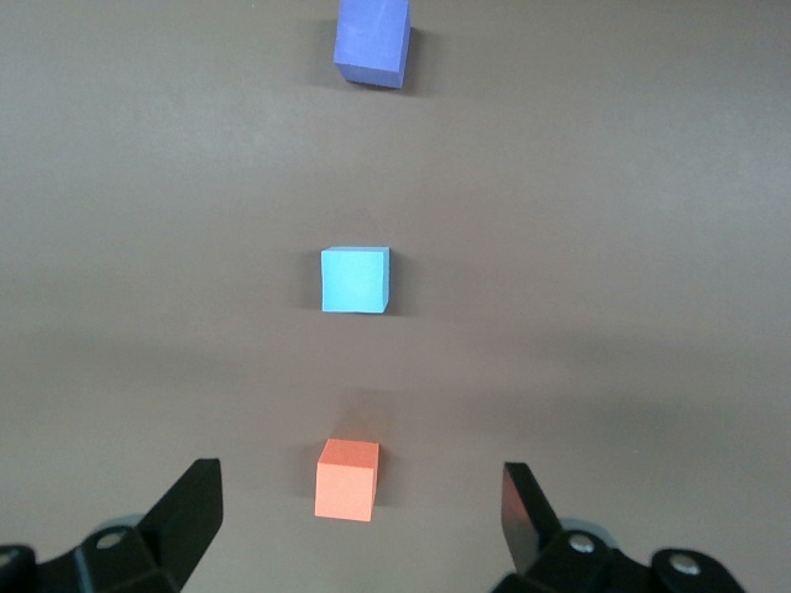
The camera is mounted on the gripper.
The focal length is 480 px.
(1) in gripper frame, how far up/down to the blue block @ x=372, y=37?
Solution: Move the gripper 0.26 metres up.
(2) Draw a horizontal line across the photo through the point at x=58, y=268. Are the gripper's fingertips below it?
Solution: Yes.
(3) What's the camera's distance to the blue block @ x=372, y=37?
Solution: I'd estimate 0.42 metres.
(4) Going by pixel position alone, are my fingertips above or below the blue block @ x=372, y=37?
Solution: The fingertips appear below the blue block @ x=372, y=37 in the picture.
